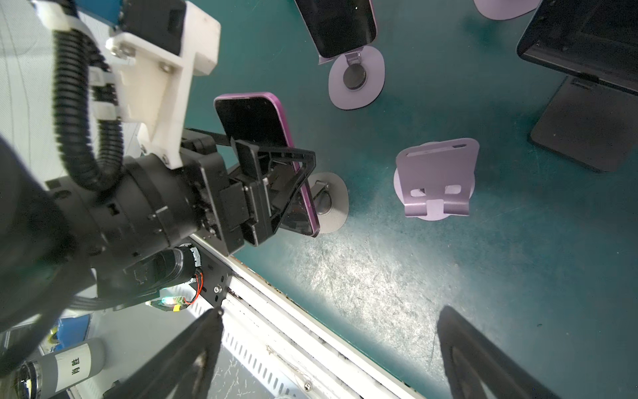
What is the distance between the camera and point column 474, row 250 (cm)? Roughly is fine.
Roughly 24 centimetres
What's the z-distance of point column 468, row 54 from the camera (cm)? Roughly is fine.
Roughly 26 centimetres
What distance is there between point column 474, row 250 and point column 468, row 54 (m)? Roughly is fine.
Roughly 0.21 metres
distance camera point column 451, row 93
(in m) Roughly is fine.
Roughly 0.26 metres
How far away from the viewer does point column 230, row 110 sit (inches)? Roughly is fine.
Roughly 8 inches
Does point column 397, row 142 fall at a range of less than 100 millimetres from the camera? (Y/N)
N
